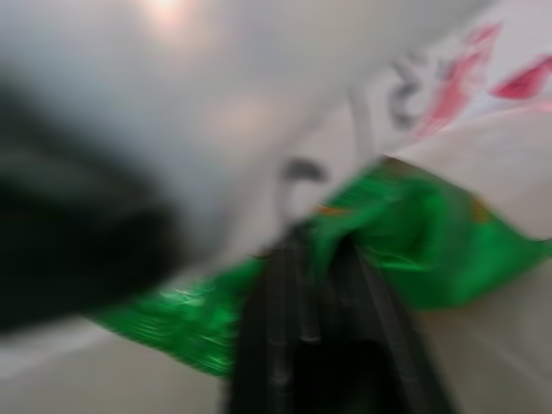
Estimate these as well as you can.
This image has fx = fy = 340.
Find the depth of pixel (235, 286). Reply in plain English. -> I'd estimate 10 cm.
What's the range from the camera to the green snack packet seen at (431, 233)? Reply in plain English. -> Looks like 10 cm.
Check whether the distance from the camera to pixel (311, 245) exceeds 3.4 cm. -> Yes
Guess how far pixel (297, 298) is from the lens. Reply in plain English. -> The camera is 6 cm from pixel (297, 298).
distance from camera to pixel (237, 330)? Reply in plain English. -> Depth: 6 cm.
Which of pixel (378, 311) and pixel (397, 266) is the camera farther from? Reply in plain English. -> That would be pixel (397, 266).
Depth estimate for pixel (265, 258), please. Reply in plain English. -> It's 7 cm away.
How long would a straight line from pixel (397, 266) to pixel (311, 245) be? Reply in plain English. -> ~4 cm
